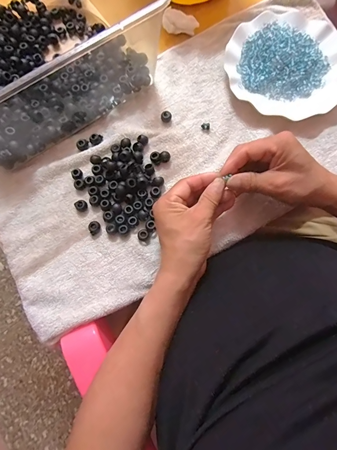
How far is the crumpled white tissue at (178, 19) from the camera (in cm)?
45.1
